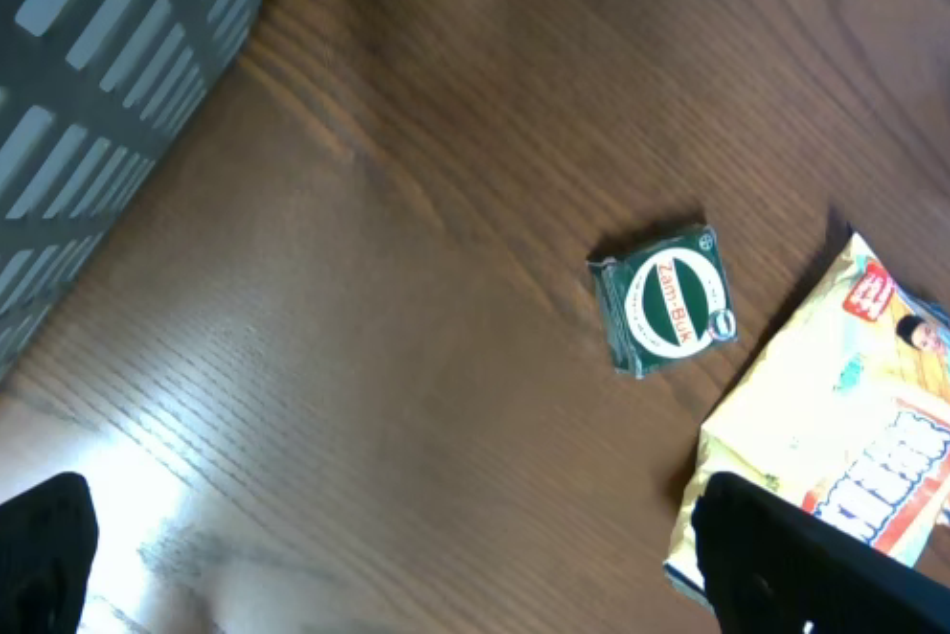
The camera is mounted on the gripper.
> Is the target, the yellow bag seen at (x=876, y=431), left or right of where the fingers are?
Right.
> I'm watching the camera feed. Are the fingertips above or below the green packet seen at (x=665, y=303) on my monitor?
Below.
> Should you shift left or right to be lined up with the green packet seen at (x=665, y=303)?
Right.
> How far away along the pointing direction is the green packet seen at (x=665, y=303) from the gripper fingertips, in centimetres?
Approximately 21.0cm.
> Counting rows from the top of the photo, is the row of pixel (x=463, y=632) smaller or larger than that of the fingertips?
Larger.
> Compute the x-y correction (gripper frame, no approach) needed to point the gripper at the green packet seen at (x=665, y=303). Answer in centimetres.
14.0cm to the right / 7.3cm down.
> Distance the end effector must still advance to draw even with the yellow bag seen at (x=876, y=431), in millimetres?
Approximately 180mm.
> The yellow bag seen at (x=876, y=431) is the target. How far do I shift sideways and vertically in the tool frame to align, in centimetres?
24.9cm to the right / 13.1cm down.
